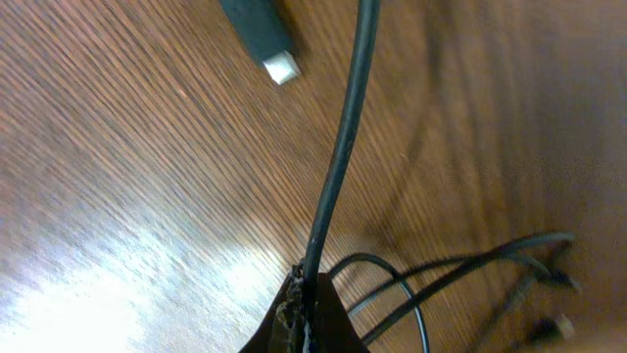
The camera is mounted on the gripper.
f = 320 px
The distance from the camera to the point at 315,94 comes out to 0.11 m.
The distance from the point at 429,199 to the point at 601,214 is 0.11 m.
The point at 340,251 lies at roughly 0.14 m from the camera.
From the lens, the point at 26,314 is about 0.12 m away.
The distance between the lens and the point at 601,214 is 0.17 m.
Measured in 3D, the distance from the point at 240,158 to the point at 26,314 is 0.11 m.
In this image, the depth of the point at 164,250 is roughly 0.12 m.
